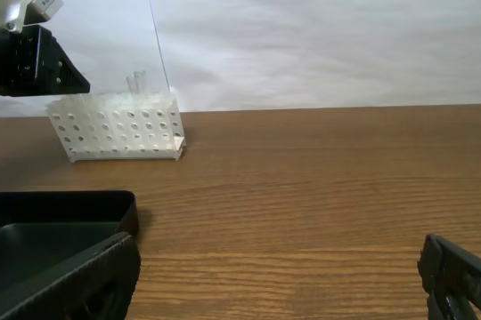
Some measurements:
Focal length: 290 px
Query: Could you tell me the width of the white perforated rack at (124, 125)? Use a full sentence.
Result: Side to side, the width of the white perforated rack at (124, 125) is about 100mm.
